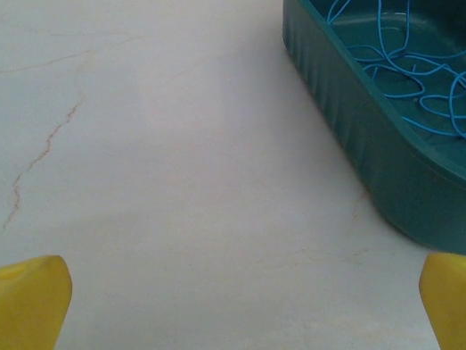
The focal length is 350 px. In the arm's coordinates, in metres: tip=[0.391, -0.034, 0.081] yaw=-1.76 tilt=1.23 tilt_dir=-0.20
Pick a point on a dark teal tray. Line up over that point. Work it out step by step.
Dark teal tray: pixel (427, 182)
Going straight down, the gripper lands at: (241, 346)
Gap right in the picture ≈ 0.072 m
Gap up in the picture ≈ 0.043 m
Picture right, in the arm's axes = (cos(yaw), sin(yaw)) = (cos(-1.76), sin(-1.76)) = (-0.188, -0.982)
Picture up, in the arm's axes = (-sin(yaw), cos(yaw)) = (0.982, -0.188)
Move = gap right × picture right + gap up × picture up = 0.072 × (-0.188, -0.982) + 0.043 × (0.982, -0.188) = (0.029, -0.079) m
New position = tip + move = (0.391, -0.034) + (0.029, -0.079) = (0.420, -0.113) m
Length of the move = √(0.029² + (-0.079)²) = 0.084 m
Lined up before the move (within 0.02 m)? 0.084 ≥ 0.02, so no
